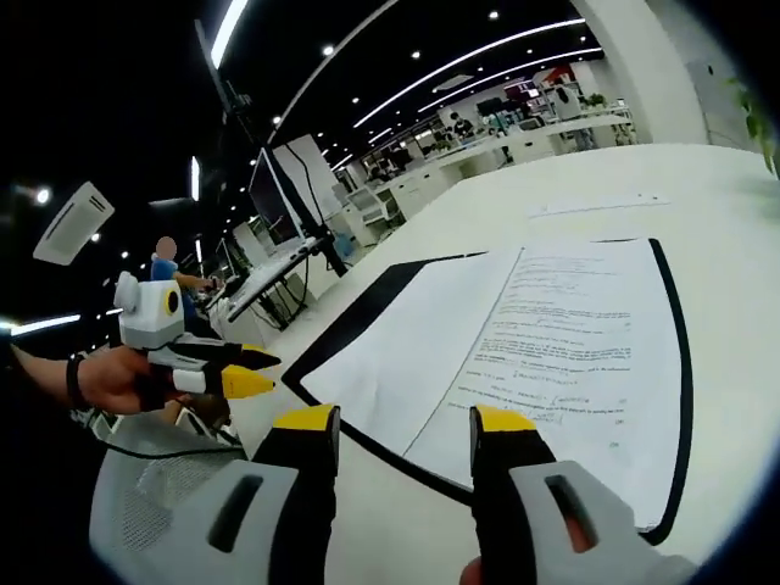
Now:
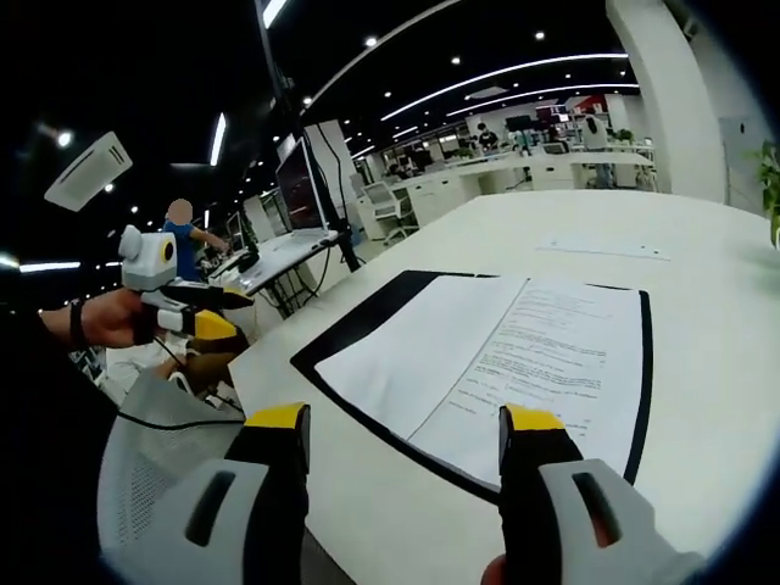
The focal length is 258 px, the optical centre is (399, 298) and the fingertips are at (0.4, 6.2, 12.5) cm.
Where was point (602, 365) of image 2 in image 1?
[628, 328]
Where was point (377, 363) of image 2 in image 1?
[365, 369]
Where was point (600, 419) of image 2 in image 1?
[639, 396]
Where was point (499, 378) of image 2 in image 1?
[505, 365]
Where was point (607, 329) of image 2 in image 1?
[623, 286]
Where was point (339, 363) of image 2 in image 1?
[326, 375]
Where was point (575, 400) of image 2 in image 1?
[604, 377]
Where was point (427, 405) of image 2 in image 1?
[423, 410]
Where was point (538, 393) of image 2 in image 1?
[555, 375]
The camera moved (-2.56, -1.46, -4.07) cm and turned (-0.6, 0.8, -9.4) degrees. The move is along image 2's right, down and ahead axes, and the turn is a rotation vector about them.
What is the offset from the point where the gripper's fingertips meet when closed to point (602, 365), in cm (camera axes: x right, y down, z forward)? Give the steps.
Match in image 1: (628, 328)
Lens distortion: too large to triangulate
Depth by eye ≈ 19.0 cm
Right of the camera ≈ 20.0 cm
Down from the camera ≈ 6.5 cm
Offset = (right, down, depth) - fingertips = (20.0, 6.5, 19.0) - (0.4, 6.2, 12.5) = (19.6, 0.3, 6.5) cm
Is that point where the fingertips would close? no
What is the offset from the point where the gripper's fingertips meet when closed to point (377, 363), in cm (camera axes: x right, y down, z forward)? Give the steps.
Match in image 1: (365, 369)
Lens distortion: small
Without the rotation = (365, 369) rotated by (0.6, -0.8, 9.4) degrees = (351, 359)
Disparity in x = 351 - 377 = -26 px
Pixels from centre = 351 - 399 = -48 px
Depth = (focal length * move right - pixels from centre * move ahead) / disparity = (258 * (-2.56) - (-48) * (-4.07)) / (-26) = (-660.48 - 195.36) / (-26) = -855.84 / (-26) = 32.9 cm
Right of the camera ≈ -2.9 cm
Down from the camera ≈ 8.5 cm
Offset = (right, down, depth) - fingertips = (-2.9, 8.5, 32.9) - (0.4, 6.2, 12.5) = (-3.3, 2.3, 20.4) cm
Is that point where the fingertips would close? no
